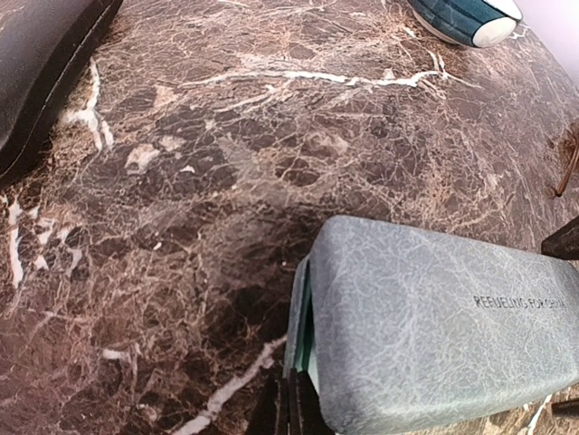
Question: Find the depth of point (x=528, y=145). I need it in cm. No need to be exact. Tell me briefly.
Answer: From where the picture was taken, point (x=528, y=145) is about 20 centimetres away.

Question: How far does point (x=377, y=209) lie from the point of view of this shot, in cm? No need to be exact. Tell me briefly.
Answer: Along the camera's viewing axis, point (x=377, y=209) is 14 centimetres out.

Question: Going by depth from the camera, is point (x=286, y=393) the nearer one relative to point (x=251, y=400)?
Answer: Yes

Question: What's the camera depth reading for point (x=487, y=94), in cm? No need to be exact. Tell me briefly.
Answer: The estimated depth of point (x=487, y=94) from the camera is 20 centimetres.

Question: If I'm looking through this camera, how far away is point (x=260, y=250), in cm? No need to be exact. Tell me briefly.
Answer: The camera is separated from point (x=260, y=250) by 12 centimetres.

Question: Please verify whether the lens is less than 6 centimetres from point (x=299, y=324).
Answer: No

